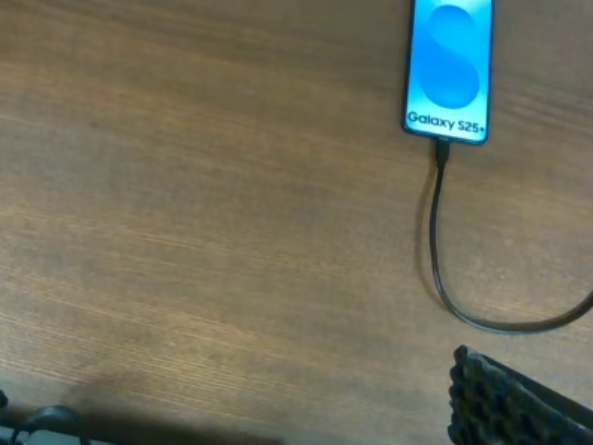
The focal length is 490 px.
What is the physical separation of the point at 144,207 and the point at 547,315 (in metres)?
0.340

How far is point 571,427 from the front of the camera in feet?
0.235

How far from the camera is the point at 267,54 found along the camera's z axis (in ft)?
1.374

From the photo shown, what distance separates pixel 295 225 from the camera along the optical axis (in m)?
0.396

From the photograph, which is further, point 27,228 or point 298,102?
point 298,102

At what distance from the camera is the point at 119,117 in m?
0.379

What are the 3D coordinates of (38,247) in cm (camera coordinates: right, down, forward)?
(-19.6, 2.0, 34.7)

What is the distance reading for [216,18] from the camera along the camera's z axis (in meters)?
0.415

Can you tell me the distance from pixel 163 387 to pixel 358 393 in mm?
148

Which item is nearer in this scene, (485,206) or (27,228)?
(27,228)

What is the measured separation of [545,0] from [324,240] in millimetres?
327

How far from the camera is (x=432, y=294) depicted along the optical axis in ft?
1.351

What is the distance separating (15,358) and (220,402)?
0.504 feet

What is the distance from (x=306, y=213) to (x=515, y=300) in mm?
187

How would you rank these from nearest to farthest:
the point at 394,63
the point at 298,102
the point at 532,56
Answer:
the point at 298,102, the point at 394,63, the point at 532,56

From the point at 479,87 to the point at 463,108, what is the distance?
27 millimetres

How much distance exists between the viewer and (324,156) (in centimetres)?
41.3

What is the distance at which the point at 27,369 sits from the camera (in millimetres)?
331

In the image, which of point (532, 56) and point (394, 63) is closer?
point (394, 63)

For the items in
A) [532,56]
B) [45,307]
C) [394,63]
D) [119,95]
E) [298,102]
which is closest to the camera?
[45,307]

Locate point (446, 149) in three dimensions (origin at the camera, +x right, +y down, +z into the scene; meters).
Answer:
(0.127, -0.063, 0.437)

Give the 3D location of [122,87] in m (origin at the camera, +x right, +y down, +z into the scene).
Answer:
(-0.144, -0.112, 0.384)

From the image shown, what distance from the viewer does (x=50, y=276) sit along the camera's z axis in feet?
1.133
